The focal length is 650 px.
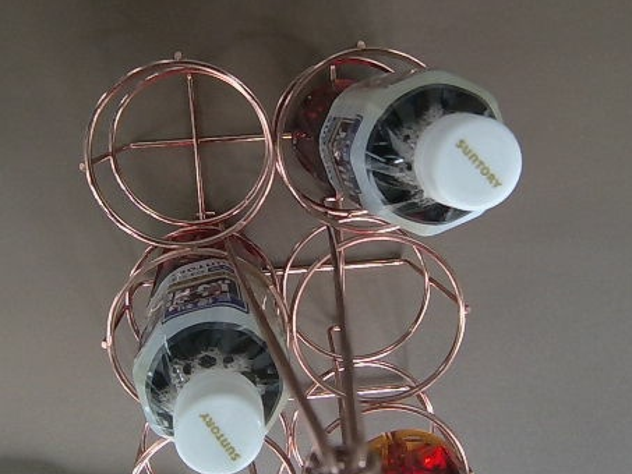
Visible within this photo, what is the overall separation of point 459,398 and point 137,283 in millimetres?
233

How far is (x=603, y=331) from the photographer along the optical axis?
45.9 centimetres

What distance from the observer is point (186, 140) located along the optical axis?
1.309 feet

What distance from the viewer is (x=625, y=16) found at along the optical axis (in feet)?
1.37

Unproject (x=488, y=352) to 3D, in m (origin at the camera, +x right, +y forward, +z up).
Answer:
(0.118, 0.453, -0.079)

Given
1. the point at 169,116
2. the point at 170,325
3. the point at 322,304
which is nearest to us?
the point at 170,325

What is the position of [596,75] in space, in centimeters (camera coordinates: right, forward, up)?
(18.1, 42.3, 10.4)

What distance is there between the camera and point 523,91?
419 millimetres

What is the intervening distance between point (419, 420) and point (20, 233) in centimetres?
29.4

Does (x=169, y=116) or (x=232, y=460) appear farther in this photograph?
(x=169, y=116)

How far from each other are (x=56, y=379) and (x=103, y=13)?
23.6cm

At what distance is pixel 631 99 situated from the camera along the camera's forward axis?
16.87 inches

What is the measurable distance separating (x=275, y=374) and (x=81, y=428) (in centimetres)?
23.3

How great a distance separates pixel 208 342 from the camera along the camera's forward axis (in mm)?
251

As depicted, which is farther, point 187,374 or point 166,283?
point 166,283

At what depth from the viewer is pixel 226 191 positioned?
41.1 centimetres

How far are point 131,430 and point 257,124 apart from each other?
22.0 centimetres

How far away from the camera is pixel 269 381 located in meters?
0.26

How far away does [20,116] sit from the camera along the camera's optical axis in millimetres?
387

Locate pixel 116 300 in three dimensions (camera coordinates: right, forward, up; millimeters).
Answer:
(-126, 407, -40)

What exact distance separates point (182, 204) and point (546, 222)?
24.0 centimetres

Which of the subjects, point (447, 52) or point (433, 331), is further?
point (433, 331)

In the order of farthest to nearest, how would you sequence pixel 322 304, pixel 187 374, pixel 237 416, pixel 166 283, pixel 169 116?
pixel 322 304 > pixel 169 116 > pixel 166 283 > pixel 187 374 > pixel 237 416
